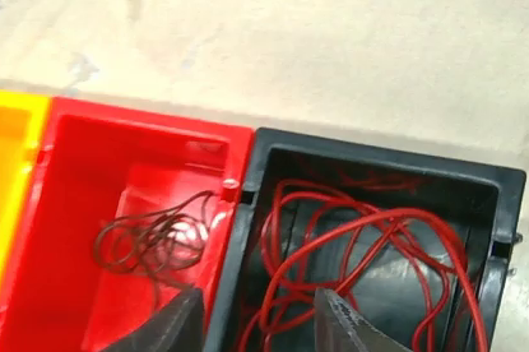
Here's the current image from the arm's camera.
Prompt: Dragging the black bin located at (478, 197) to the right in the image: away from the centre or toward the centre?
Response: away from the centre

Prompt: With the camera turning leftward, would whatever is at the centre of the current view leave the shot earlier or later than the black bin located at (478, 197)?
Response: later

